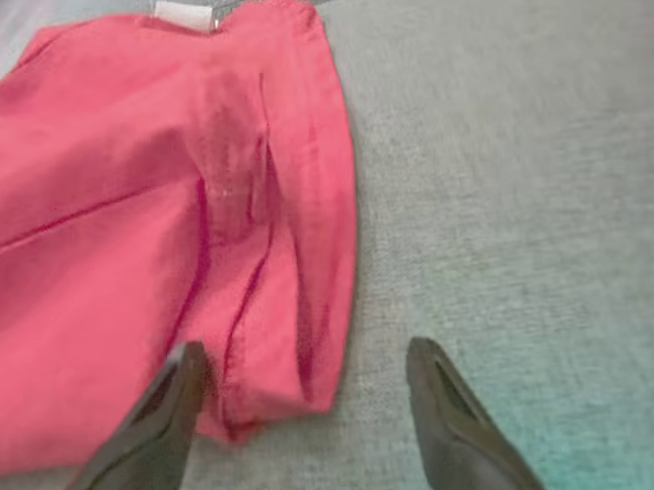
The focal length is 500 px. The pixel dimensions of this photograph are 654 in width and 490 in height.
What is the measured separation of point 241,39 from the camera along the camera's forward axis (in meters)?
0.229

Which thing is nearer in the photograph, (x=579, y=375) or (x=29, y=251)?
(x=579, y=375)

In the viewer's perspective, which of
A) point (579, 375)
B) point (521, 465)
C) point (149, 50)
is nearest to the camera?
point (521, 465)

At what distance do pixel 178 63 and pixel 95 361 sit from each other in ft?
0.451

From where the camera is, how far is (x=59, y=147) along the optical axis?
0.409 ft

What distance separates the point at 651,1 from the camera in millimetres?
190

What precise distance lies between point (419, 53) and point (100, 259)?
14.0 cm

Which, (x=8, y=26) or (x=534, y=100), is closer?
(x=534, y=100)

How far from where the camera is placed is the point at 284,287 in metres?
0.116

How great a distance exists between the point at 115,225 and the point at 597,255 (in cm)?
11.4

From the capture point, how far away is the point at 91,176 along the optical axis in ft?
0.401

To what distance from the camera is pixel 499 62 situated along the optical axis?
0.594ft

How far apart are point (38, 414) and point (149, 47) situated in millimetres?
165

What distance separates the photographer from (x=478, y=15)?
8.36 inches

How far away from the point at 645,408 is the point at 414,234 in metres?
0.064

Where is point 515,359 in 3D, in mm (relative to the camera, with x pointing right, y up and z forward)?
(39, -24, 104)

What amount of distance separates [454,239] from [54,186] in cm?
10.0

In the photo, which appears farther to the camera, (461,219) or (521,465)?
(461,219)

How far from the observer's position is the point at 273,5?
25.4 cm

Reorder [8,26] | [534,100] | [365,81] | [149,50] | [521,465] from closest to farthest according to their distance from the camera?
[521,465] → [534,100] → [365,81] → [149,50] → [8,26]

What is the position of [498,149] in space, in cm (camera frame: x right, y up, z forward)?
(4.8, 2.6, 14.9)

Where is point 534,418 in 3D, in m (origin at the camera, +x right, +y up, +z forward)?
(0.040, -0.034, 0.095)

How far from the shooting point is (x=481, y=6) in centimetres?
21.8
